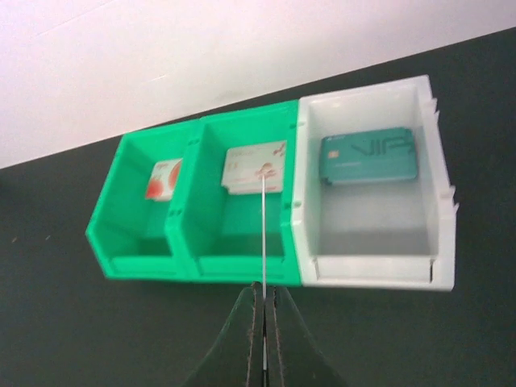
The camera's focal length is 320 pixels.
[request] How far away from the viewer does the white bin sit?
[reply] 0.309 m
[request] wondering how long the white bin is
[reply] 0.188 m
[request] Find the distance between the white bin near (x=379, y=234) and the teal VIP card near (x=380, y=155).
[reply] 0.083 m
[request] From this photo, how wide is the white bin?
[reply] 0.120 m
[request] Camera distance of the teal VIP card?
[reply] 0.329 m
